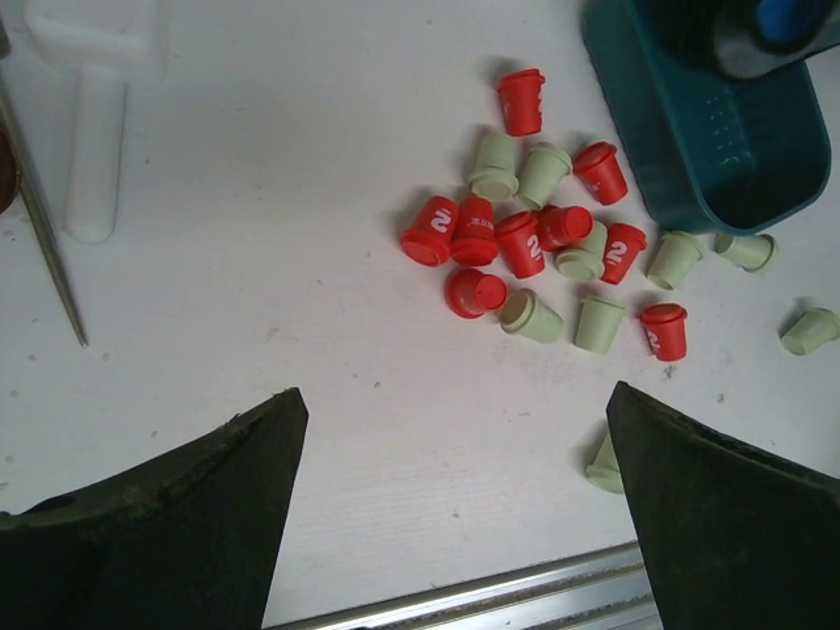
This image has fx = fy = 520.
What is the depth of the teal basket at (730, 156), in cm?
43.9
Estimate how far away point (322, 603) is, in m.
0.345
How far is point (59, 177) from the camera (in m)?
0.301
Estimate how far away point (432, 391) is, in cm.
37.7
